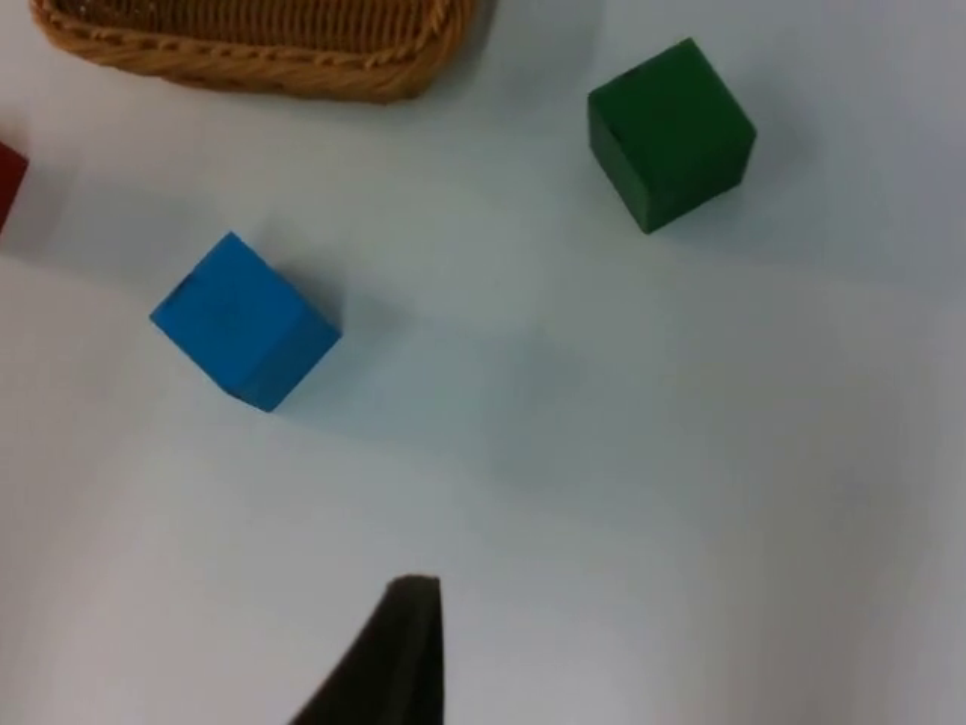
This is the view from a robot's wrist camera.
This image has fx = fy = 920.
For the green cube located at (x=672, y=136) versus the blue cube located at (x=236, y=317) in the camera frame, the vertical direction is up.
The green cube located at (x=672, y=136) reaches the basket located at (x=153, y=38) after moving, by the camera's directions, 21.2 centimeters to the left, 4.6 centimeters up and 2.0 centimeters forward.
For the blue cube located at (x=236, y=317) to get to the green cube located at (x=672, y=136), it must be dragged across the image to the right.
